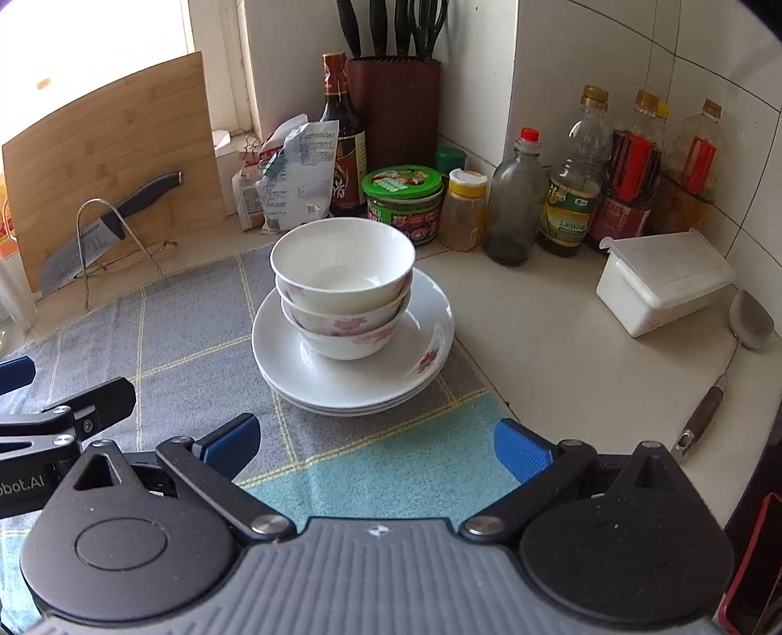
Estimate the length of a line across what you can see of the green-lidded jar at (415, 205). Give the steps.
Real size ≈ 9.0 cm
Edge pixels: (368, 205), (441, 205)
Size in pixels = 441 − 368 = 73 px
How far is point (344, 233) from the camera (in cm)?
30.8
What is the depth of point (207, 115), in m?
0.363
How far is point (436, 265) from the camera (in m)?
0.436
